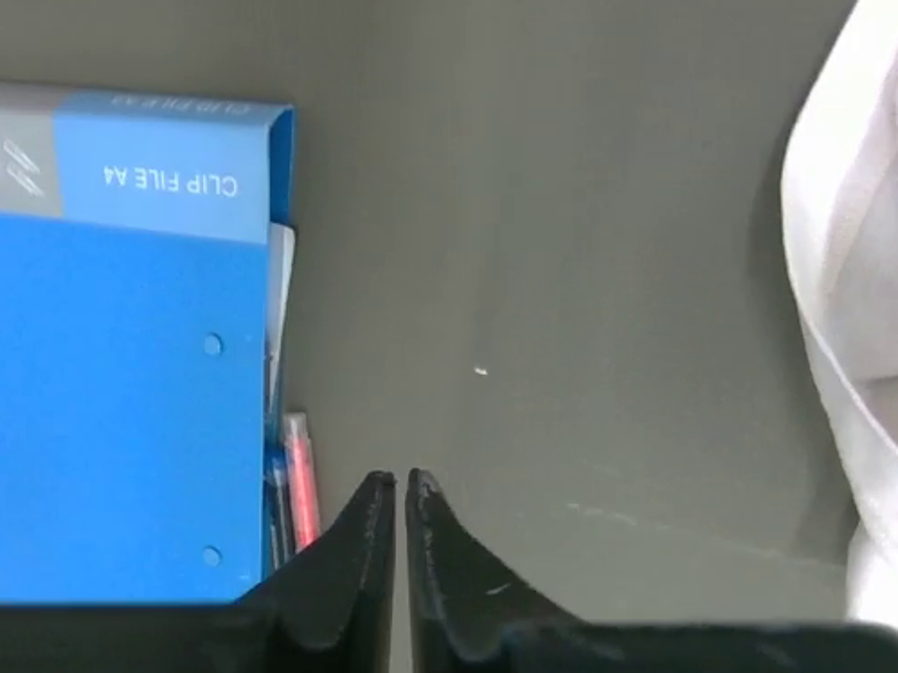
Give the pixel coordinates of the white cloth. If something is missing from the image, reply n/a.
Answer: (889, 324)
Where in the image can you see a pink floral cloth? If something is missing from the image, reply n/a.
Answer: n/a
